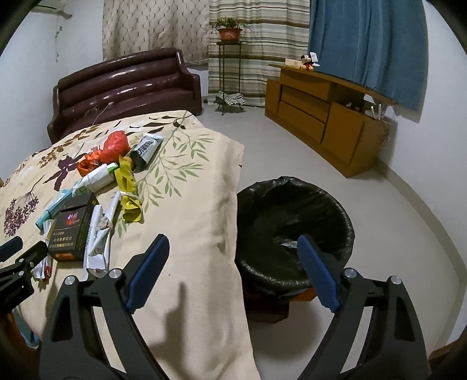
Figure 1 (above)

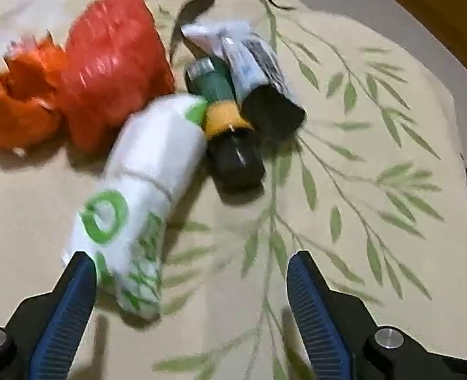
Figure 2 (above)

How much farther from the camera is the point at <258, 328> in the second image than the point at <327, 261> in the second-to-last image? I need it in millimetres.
57 millimeters
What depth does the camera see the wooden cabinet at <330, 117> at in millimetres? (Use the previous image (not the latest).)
1166 millimeters
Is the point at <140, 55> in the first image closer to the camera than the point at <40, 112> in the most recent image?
no
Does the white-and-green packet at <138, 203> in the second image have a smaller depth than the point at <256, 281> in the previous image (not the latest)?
yes
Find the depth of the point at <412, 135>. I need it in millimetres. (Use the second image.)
191 millimeters
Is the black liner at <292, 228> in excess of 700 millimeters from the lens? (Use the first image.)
no
